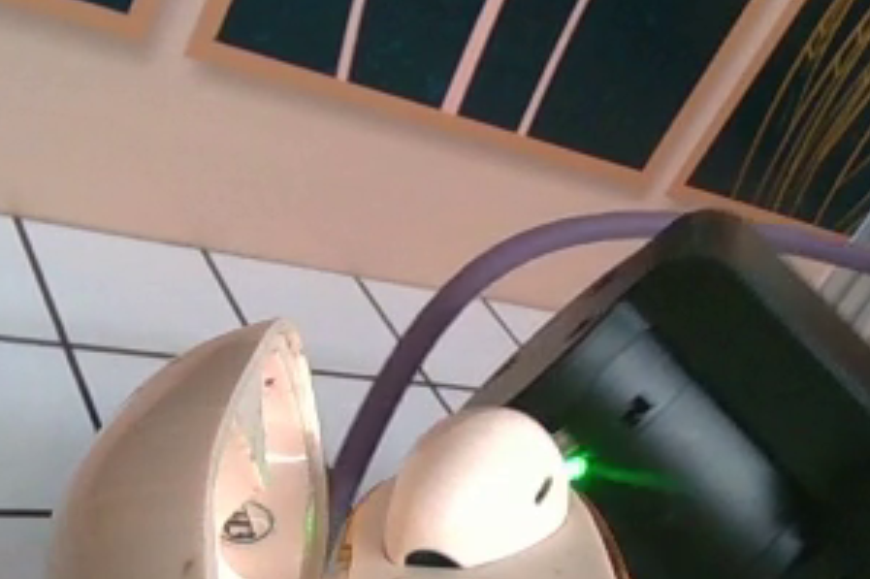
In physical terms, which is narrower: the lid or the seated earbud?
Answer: seated earbud
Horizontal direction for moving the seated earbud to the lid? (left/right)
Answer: left
